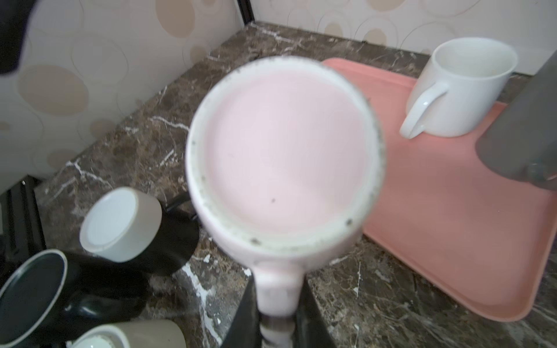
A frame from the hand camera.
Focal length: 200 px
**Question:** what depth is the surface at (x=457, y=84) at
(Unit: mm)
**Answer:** The camera is 221 millimetres from the surface at (x=457, y=84).

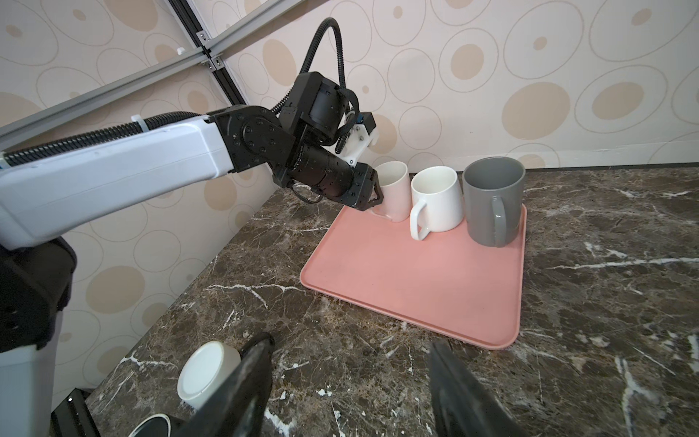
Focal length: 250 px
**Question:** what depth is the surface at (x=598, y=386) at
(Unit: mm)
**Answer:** The camera is 253 millimetres from the surface at (x=598, y=386).

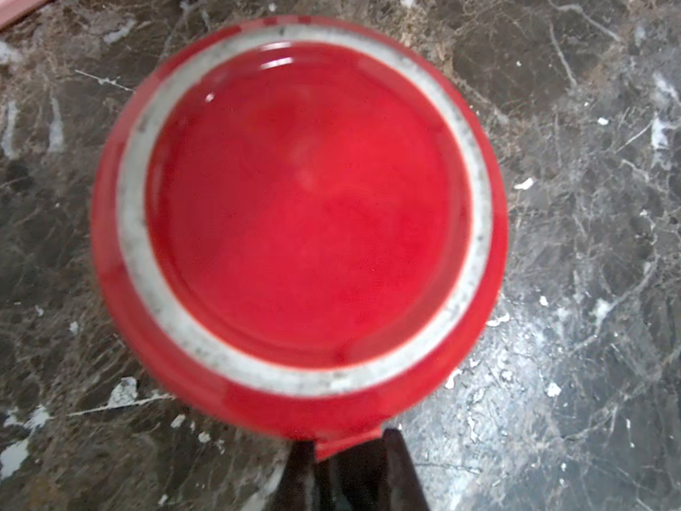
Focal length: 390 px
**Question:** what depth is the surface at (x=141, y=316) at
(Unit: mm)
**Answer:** The camera is 64 millimetres from the surface at (x=141, y=316).

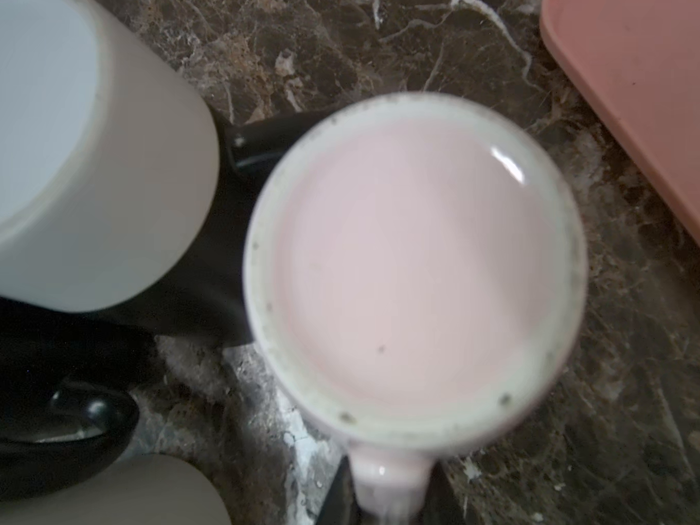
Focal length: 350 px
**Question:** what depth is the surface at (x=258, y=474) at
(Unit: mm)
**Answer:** The camera is 152 millimetres from the surface at (x=258, y=474).

